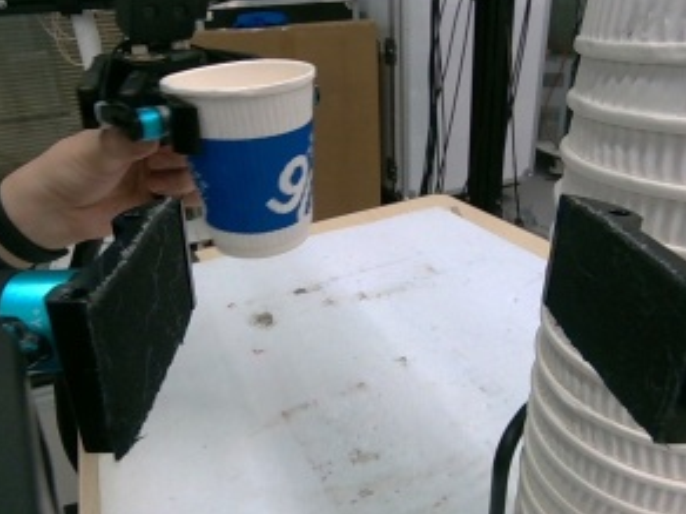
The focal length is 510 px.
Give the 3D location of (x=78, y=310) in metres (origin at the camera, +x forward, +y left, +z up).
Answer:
(0.067, 0.035, -0.007)

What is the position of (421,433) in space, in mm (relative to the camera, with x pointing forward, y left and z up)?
(384, -59, -132)

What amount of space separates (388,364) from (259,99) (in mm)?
296

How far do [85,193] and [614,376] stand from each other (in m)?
0.318

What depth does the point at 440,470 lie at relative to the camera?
1.152 ft

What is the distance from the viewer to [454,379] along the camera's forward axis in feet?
1.434

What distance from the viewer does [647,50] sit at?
114mm

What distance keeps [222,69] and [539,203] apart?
258.7 cm

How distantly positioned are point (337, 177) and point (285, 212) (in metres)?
1.961

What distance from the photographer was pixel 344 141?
7.062 ft

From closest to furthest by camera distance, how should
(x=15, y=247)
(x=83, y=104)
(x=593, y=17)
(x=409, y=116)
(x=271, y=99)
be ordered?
(x=593, y=17) → (x=271, y=99) → (x=83, y=104) → (x=15, y=247) → (x=409, y=116)

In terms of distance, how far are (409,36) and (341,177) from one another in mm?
628

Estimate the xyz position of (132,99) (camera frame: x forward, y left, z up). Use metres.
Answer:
(0.244, 0.102, 0.076)

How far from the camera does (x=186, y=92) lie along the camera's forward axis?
0.750ft

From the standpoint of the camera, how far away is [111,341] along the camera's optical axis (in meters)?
0.073

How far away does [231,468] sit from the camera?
1.194ft

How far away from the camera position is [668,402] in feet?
0.253

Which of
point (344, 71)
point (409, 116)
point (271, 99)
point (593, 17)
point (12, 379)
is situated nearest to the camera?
point (12, 379)

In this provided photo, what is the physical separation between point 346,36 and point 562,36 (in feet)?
5.338

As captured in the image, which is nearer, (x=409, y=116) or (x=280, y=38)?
(x=280, y=38)

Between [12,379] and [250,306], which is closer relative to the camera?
[12,379]

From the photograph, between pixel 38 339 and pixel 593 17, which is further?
pixel 593 17

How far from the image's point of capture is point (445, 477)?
34.6 cm
